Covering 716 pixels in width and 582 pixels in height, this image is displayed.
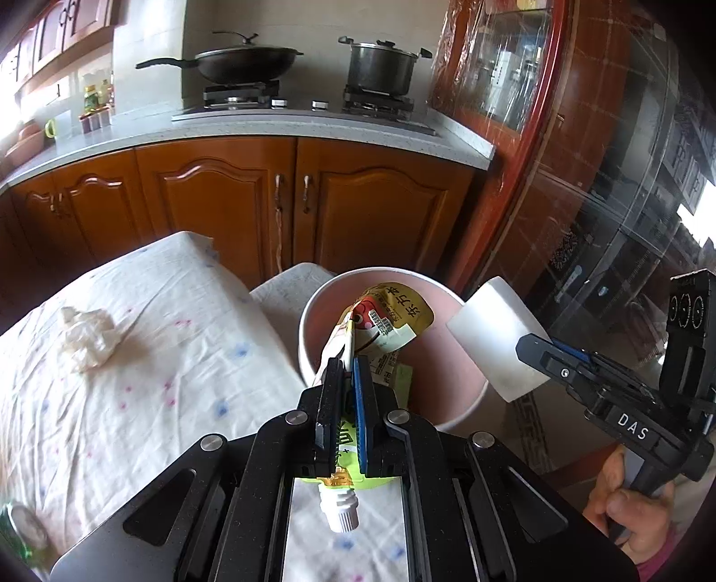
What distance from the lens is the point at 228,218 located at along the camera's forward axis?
69.7 centimetres

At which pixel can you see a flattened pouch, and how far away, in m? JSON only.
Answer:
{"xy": [384, 320], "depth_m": 0.132}

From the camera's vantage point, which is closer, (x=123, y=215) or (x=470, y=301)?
(x=470, y=301)

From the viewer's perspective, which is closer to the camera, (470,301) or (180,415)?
(470,301)

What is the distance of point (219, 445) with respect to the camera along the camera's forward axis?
0.213ft

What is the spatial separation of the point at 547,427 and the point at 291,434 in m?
1.269

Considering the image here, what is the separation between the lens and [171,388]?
210mm

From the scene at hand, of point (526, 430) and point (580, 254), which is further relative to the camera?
point (526, 430)

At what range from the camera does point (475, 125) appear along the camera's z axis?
0.704 metres

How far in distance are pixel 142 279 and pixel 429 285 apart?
0.368 metres

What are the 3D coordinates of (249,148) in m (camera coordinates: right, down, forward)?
(-0.224, -0.341, 0.558)

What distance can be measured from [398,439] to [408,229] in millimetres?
731

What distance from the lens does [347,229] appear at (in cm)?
75.1

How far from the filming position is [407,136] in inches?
21.26

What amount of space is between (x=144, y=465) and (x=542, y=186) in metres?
0.780

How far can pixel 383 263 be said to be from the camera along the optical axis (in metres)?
0.842

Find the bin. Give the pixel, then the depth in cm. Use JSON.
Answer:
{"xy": [309, 313], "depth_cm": 27.5}

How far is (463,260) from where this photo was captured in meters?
0.777

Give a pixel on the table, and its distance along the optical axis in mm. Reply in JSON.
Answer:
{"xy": [156, 358], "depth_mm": 228}

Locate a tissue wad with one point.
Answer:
(87,331)

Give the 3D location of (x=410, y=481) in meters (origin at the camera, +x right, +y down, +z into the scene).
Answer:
(0.016, 0.046, 0.055)
